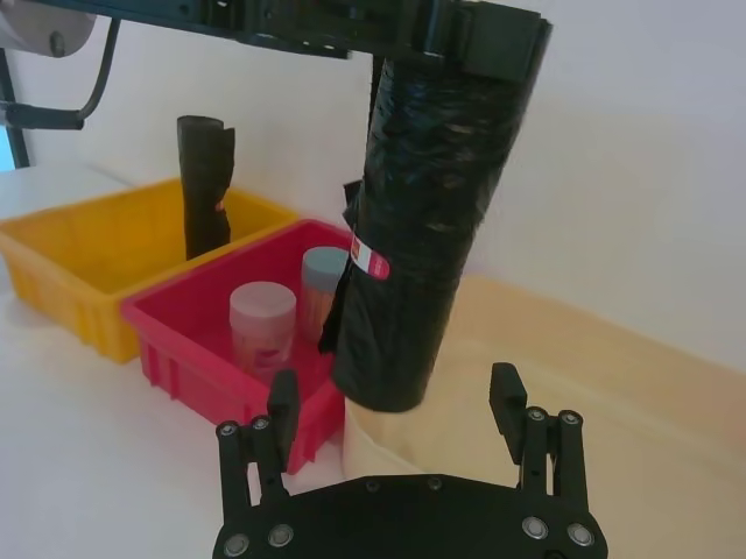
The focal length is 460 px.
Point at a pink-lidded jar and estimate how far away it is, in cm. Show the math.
Position in the image: (262, 305)
Opposite edges: (233, 332), (293, 332)
Apparent size = 293 − 233 = 60 px
Real size ≈ 4.4 cm
Distance from the camera = focal length × real size ÷ apparent size = 460 × 4.4 ÷ 60 = 33.7 cm
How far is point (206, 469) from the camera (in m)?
0.314
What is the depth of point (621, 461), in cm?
37.8
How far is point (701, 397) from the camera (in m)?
0.395
